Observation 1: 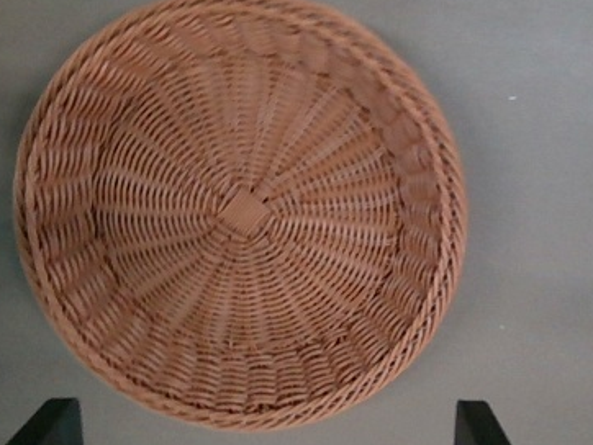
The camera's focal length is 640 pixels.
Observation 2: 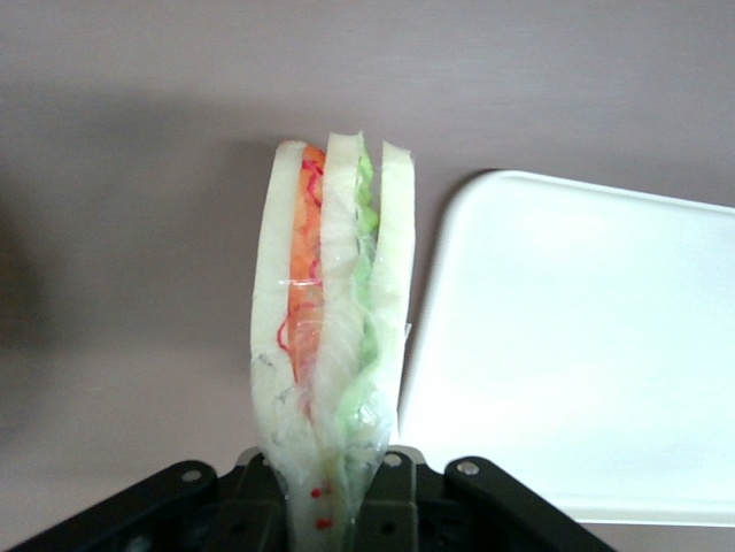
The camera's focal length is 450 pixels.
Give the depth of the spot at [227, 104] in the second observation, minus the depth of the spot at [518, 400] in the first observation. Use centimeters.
-26.0cm.
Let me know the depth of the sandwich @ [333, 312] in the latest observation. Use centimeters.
About 11.8cm.
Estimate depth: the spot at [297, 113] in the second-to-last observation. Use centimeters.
About 43.3cm.
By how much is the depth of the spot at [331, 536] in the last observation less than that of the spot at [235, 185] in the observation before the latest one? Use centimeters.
34.8cm.
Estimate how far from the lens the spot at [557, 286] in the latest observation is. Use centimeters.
About 28.4cm.
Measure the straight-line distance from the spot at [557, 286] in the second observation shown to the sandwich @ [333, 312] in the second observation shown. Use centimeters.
About 21.1cm.
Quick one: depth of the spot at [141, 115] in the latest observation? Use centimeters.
About 22.4cm.
